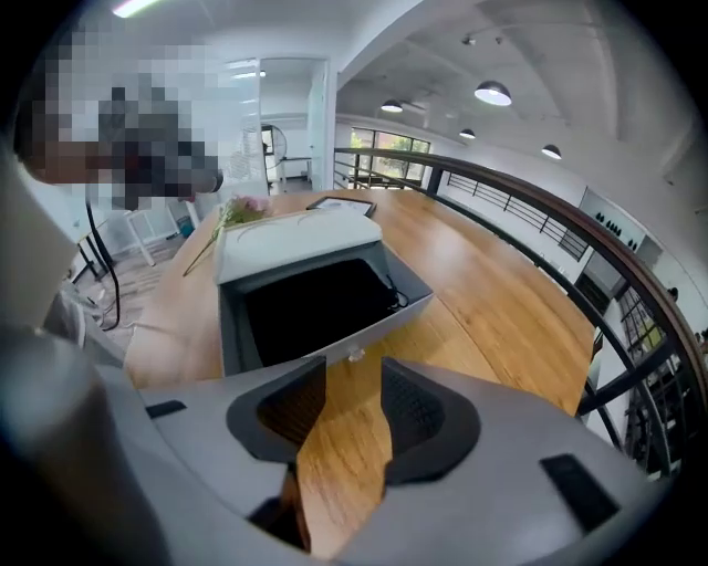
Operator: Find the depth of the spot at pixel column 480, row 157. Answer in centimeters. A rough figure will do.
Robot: approx. 420 cm
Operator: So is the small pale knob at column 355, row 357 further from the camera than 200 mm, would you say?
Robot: no
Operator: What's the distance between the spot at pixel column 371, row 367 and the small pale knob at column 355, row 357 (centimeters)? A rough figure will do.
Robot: approx. 3 cm
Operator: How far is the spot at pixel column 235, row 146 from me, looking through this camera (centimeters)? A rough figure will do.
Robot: approx. 161 cm
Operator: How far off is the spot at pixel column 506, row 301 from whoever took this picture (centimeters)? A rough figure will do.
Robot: approx. 27 cm
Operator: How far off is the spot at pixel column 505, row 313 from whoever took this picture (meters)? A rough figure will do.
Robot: approx. 0.24 m
